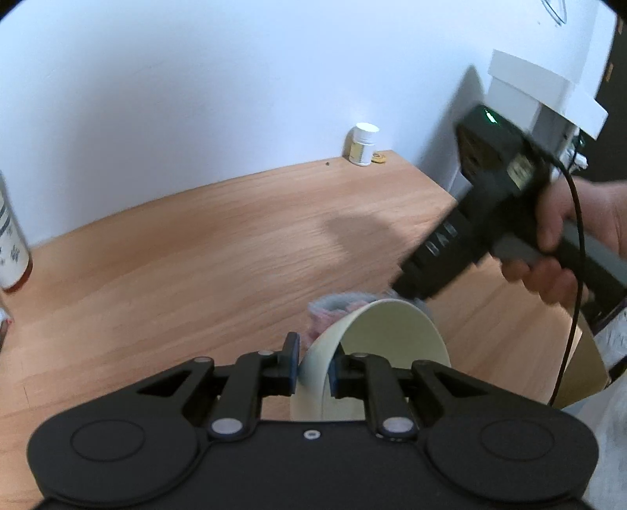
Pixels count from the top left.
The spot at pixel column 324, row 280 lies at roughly 12.2 in from the camera.
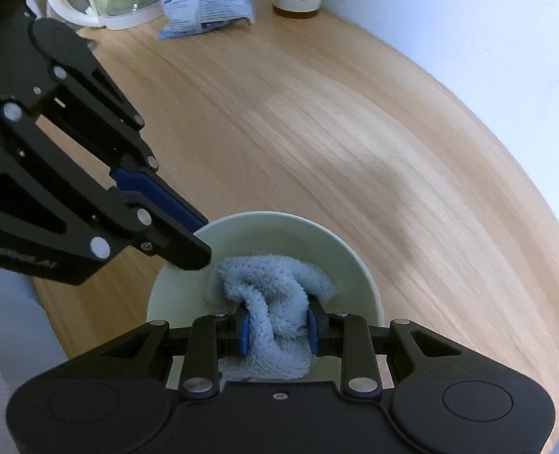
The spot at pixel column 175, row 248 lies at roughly 4.8 in from the camera.
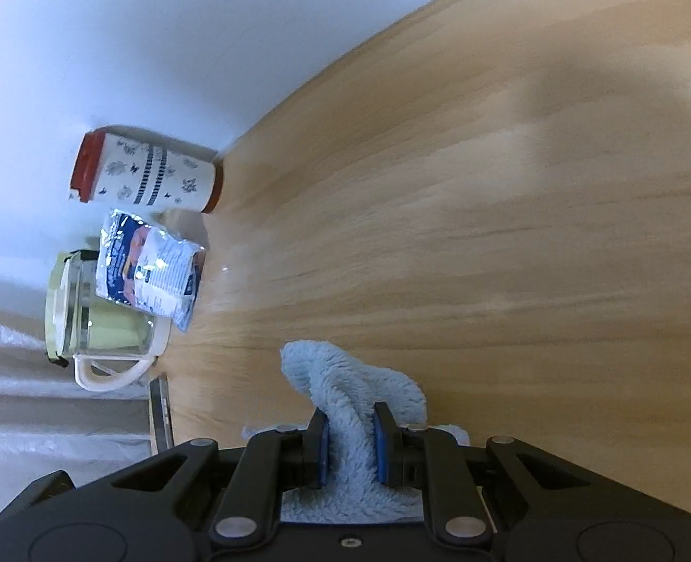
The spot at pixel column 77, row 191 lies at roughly 13.8 in from the camera.
